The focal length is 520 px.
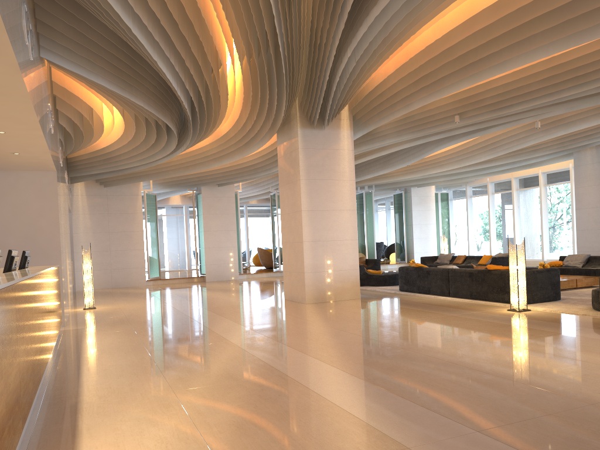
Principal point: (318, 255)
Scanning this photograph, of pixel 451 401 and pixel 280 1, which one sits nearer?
pixel 451 401

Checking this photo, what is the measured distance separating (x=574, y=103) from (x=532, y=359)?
21.3 ft

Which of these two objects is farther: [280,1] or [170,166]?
[170,166]

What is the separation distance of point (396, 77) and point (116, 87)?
439cm

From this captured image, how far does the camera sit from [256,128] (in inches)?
442

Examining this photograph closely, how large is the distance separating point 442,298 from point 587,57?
4.86 m

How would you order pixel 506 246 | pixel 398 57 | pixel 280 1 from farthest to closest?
pixel 506 246, pixel 398 57, pixel 280 1

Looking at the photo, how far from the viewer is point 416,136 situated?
1172cm

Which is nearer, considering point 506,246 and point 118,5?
point 118,5

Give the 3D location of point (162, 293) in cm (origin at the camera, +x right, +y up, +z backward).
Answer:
(-439, -110, -1466)

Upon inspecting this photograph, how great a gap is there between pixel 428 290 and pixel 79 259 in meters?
12.5

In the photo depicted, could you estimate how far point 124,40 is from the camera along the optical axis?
21.9ft

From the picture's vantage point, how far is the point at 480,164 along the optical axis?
1733 centimetres

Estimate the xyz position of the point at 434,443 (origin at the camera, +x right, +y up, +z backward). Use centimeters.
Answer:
(67, -109, -299)

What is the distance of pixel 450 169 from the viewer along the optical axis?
17.4 meters

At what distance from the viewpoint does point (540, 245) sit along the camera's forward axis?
782 inches

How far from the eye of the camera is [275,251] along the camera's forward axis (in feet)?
69.6

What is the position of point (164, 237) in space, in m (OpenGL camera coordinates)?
(-7.70, 0.90, -26.03)

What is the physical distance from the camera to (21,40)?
4133 millimetres

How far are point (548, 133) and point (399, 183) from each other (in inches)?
383

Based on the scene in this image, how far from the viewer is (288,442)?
3111 millimetres

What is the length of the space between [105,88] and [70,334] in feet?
12.3

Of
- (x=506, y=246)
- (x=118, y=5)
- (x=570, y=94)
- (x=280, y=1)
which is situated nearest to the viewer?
(x=118, y=5)
